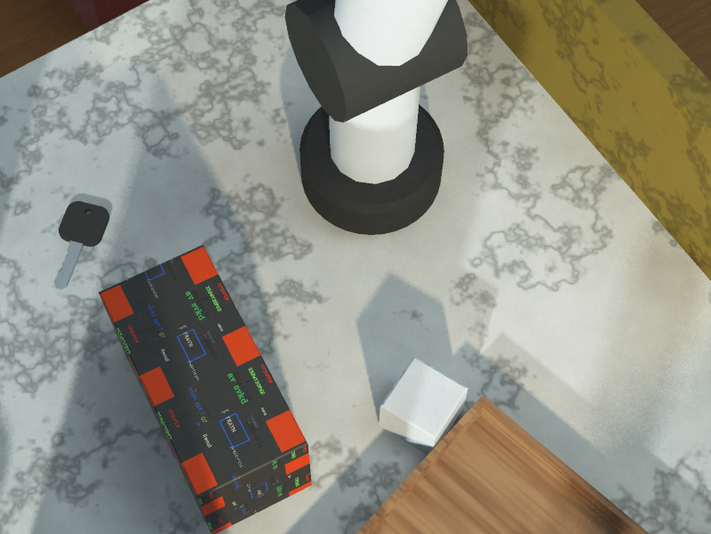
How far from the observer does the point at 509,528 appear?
2.327 feet

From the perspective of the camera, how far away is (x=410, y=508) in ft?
2.341

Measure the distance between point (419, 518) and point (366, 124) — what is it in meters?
0.217

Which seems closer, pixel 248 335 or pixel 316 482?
pixel 248 335

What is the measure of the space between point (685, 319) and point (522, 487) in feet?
0.474

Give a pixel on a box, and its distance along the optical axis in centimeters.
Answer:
[209, 389], 66.5 centimeters

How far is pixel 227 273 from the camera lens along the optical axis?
777mm

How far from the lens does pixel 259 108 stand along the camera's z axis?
827 millimetres

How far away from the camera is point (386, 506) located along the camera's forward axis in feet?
2.279

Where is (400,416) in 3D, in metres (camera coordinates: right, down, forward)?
(0.024, 0.081, 0.703)

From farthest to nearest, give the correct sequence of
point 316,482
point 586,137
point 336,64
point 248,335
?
1. point 586,137
2. point 316,482
3. point 248,335
4. point 336,64

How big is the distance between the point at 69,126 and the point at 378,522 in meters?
0.321

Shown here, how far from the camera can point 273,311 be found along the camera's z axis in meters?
0.767

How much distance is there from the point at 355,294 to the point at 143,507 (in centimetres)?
17.4

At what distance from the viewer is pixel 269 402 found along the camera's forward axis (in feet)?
2.172

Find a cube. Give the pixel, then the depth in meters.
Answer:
(422, 406), 0.705 meters

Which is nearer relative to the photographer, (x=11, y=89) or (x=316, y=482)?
(x=316, y=482)

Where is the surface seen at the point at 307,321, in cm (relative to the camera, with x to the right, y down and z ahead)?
(-2.8, 3.2, 76.4)

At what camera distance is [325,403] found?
742 mm
